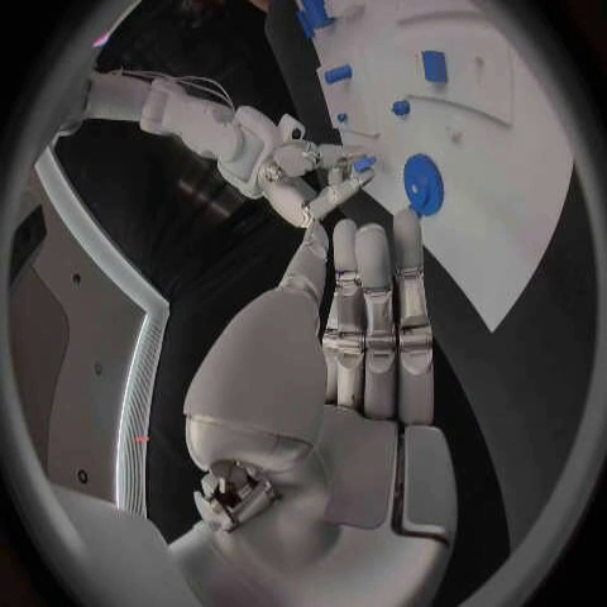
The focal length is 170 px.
nearer of the spot at pixel column 387, row 191 and the spot at pixel column 199, row 282: the spot at pixel column 387, row 191
the spot at pixel column 211, row 323 camera range: 43.2 inches
closer: the spot at pixel column 221, row 301 or the spot at pixel column 176, row 321: the spot at pixel column 221, row 301
